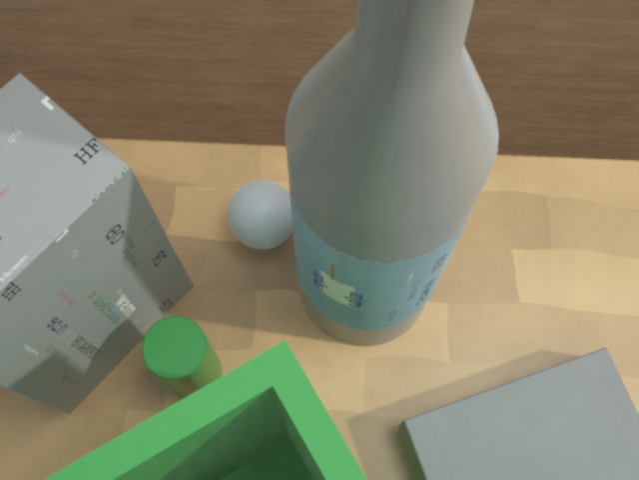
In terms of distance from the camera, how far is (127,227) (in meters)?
0.328

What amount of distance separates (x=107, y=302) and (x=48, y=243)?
0.082 meters

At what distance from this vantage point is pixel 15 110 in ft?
0.999

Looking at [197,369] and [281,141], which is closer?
[197,369]

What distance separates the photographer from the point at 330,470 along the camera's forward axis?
249mm

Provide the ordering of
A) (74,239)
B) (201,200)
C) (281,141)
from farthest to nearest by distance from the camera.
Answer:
(281,141) → (201,200) → (74,239)

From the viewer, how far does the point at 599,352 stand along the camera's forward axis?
15.97 inches

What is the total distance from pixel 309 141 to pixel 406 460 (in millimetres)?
225

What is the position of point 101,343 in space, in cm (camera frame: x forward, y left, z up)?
(39.0, 11.1, -5.2)

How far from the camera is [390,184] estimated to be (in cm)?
24.6

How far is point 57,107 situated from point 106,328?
0.124m

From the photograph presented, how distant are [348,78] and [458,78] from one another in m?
0.032

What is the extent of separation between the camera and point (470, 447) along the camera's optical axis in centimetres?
38.9

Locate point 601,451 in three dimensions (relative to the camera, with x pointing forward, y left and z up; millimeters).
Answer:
(388, -142, -107)

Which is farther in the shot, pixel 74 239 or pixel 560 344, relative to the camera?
pixel 560 344

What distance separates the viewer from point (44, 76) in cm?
80.0

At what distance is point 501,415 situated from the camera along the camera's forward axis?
1.294 feet
